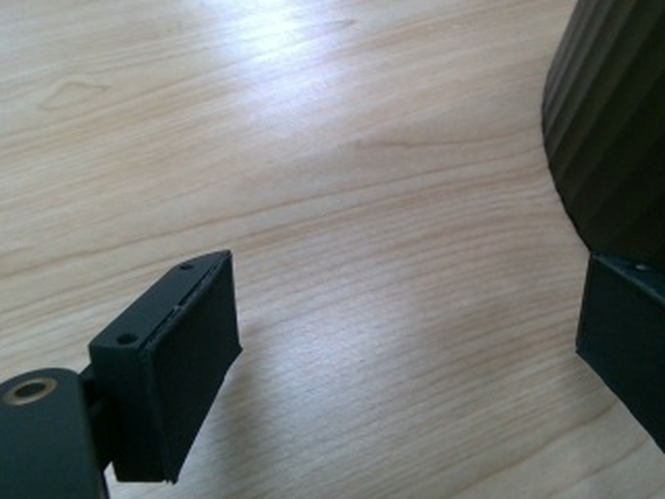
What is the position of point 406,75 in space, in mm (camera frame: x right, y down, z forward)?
(27, -62, 159)

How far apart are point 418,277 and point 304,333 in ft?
0.112

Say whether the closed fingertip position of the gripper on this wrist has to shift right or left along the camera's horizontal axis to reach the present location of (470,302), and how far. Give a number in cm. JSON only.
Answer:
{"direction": "right", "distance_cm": 1.8}

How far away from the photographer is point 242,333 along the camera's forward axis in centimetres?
11.6

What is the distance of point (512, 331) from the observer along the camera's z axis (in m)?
0.114

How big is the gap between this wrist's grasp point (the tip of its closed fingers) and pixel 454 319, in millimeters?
18

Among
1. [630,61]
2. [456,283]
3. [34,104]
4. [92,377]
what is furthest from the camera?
[34,104]

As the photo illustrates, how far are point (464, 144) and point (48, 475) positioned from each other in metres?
0.133

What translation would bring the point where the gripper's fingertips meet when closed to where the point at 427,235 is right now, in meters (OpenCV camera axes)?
(0.008, -0.010, 0.017)

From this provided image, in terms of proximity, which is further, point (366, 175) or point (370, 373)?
point (366, 175)

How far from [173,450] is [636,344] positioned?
0.253ft

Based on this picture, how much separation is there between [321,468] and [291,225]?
0.064 meters

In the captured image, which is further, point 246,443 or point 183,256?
point 183,256

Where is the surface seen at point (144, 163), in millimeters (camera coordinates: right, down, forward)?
(-57, -26, 141)

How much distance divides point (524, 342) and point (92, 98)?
0.154 meters

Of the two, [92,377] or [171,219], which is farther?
[171,219]

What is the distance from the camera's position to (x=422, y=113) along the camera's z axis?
150 mm

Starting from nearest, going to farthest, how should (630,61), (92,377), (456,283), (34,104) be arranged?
(92,377), (630,61), (456,283), (34,104)

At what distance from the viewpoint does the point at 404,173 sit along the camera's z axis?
0.138 metres

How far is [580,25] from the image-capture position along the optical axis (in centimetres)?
11.9

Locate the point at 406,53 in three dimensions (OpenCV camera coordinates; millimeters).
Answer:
(28, -73, 164)

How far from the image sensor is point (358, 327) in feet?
0.381

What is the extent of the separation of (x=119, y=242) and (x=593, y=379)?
13.0 centimetres

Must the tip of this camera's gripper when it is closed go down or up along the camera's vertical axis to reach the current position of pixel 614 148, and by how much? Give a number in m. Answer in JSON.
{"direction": "up", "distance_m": 0.031}

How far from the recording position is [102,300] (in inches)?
4.75

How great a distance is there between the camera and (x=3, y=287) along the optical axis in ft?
0.403

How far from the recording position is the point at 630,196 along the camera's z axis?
10.4 centimetres
